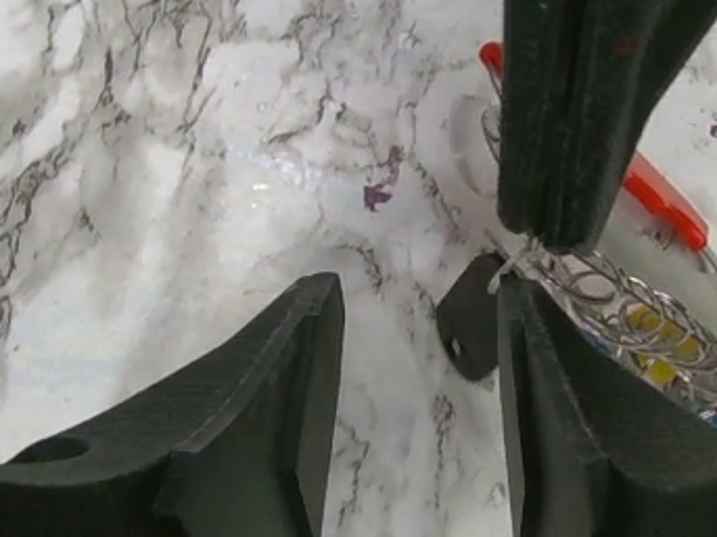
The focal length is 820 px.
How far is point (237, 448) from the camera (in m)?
0.08
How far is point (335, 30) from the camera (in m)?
0.28
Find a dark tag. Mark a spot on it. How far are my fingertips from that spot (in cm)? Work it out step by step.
Where the fingertips would meet: pixel (419, 300), depth ≈ 14.9 cm
Dark tag: pixel (467, 312), depth ≈ 24.7 cm
Forward = object depth - fingertip depth = 24.7 - 14.9 = 9.8 cm
Right of the fingertips ≈ 1.0 cm
Down from the fingertips ≈ 1.6 cm
Total distance = √(forward² + right² + down²) = √(9.8² + 1.0² + 1.6²) = 10.0 cm
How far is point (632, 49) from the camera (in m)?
0.12
